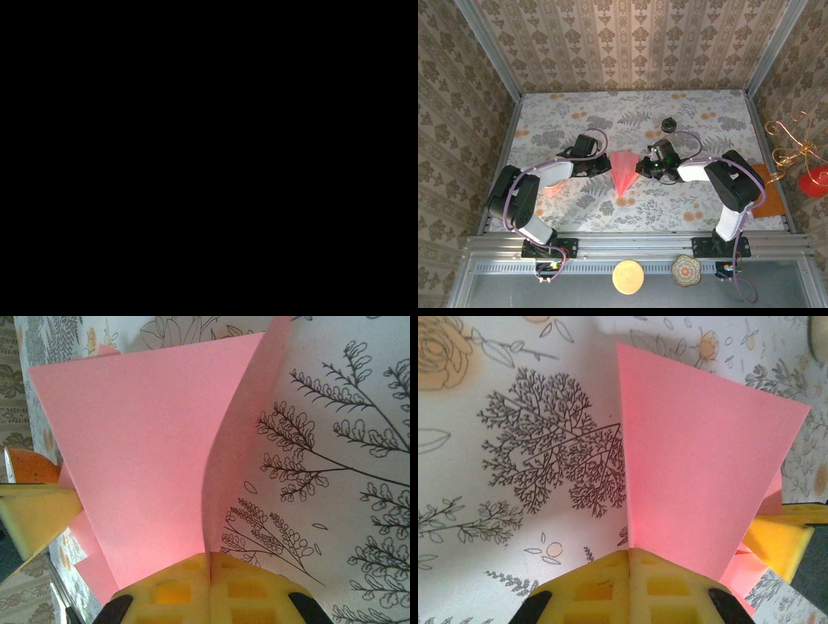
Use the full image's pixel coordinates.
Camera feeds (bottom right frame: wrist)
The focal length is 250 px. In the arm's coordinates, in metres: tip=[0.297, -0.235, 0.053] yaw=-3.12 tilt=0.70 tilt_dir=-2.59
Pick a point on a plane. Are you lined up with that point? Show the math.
Plane: pixel (700, 483)
Where the gripper would land, going straight down: (585, 533)
Offset right in the picture ≈ 0.050 m
Offset up in the picture ≈ 0.024 m
Picture right, in the arm's axes = (cos(yaw), sin(yaw)) = (cos(-3.12), sin(-3.12)) = (-1.000, -0.022)
Picture up, in the arm's axes = (-sin(yaw), cos(yaw)) = (0.022, -1.000)
Move = offset right · picture right + offset up · picture up = 0.050 · (-1.000, -0.022) + 0.024 · (0.022, -1.000) = (-0.049, -0.025) m
Target = tip + move = (0.297, -0.235) + (-0.049, -0.025) = (0.248, -0.260) m
Distance to move = √((-0.049)² + (-0.025)²) = 0.055 m
Lined up (within 0.02 m)? 0.055 ≥ 0.02, so no
